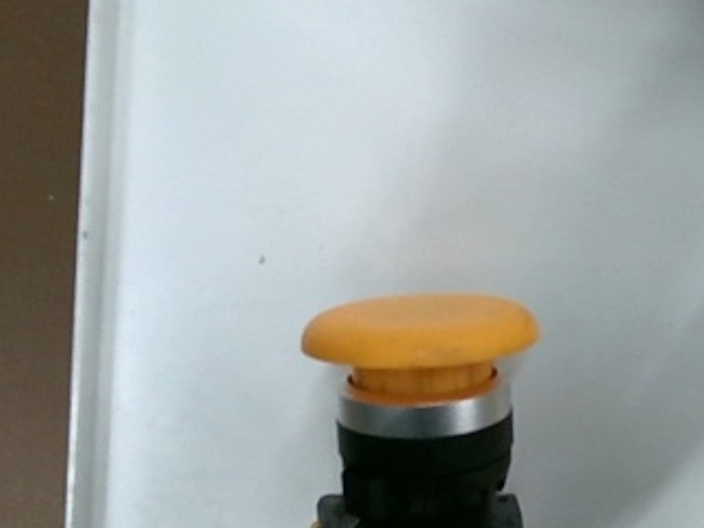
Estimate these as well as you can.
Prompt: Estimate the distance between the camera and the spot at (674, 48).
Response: 5.9 inches

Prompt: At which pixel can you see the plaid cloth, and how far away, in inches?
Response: I can't tell, because I don't see any plaid cloth.

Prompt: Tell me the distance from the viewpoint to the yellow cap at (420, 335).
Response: 5.3 inches

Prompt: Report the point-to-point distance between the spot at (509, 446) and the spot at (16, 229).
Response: 12.9 inches

